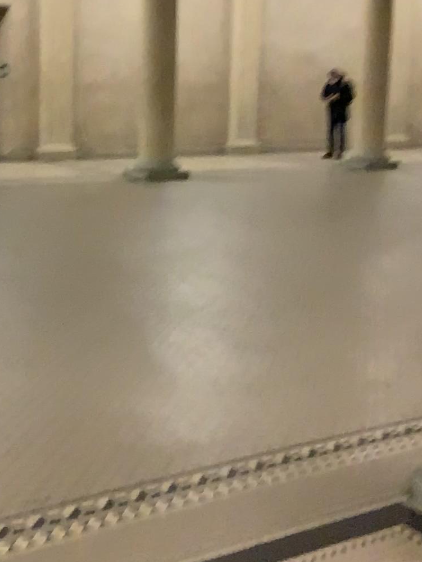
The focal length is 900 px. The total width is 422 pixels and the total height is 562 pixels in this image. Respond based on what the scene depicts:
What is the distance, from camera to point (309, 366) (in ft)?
14.5

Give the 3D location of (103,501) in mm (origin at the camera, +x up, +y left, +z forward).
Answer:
(-722, 356, 3016)

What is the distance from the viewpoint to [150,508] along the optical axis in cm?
298

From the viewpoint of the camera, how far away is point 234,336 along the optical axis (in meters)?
4.82

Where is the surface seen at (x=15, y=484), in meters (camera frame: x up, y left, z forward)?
(-0.69, 0.67, 3.11)

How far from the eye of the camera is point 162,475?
3226 millimetres

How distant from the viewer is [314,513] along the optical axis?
3.01m

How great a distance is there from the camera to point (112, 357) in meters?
4.44

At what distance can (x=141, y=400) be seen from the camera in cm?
393

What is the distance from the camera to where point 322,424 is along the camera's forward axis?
3.74 m

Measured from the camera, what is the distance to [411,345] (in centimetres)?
472
